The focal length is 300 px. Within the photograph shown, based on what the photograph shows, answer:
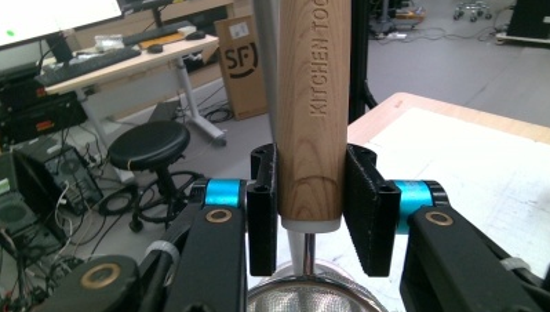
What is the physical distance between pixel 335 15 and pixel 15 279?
168.0 cm

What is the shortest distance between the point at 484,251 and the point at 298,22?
3.11 inches

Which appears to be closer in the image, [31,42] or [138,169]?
[138,169]

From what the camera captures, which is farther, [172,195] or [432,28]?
[432,28]

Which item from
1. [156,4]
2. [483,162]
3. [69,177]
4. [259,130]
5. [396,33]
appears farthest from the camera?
[396,33]

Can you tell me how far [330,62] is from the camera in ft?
0.318

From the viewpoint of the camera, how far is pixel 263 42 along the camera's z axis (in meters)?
0.184

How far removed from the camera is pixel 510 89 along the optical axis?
82.15 inches

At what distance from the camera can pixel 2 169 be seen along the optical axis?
4.135 feet

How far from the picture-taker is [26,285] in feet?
3.926

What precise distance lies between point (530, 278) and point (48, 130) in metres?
2.831

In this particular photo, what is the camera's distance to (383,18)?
3439mm

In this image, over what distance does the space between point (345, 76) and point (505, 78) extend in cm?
279.8

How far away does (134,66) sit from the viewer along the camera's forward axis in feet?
4.383

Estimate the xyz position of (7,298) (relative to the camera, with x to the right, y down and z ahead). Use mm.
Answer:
(-1022, 546, 1166)

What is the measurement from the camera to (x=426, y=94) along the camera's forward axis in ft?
7.122

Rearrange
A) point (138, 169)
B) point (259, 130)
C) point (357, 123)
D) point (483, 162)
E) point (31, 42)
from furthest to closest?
point (259, 130)
point (31, 42)
point (138, 169)
point (357, 123)
point (483, 162)

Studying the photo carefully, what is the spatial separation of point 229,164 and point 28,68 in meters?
1.624

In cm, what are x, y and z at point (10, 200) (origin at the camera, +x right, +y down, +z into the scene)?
(-99.3, 16.8, 113.8)

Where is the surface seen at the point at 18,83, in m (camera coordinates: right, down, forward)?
(-1.738, -0.491, 2.051)

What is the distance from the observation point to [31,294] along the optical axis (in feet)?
3.710

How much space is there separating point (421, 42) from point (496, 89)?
3.975ft

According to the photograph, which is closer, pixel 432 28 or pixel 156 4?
pixel 156 4
